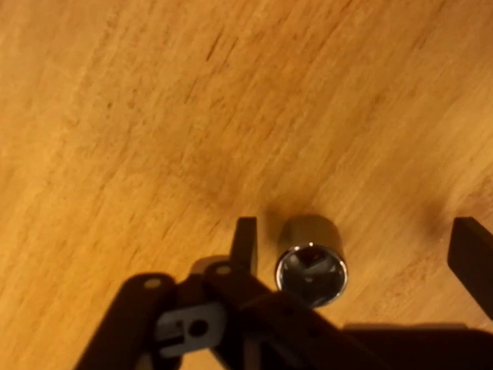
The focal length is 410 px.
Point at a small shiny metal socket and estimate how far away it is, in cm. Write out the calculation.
Location: (312, 271)
Edges: (278, 261), (343, 261)
Apparent size = 343 − 278 = 65 px
Actual size ≈ 2.4 cm
Distance = focal length × actual size ÷ apparent size = 410 × 2.4 ÷ 65 = 15.1 cm
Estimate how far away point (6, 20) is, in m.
0.152
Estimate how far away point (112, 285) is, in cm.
18.6
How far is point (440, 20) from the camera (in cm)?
14.6
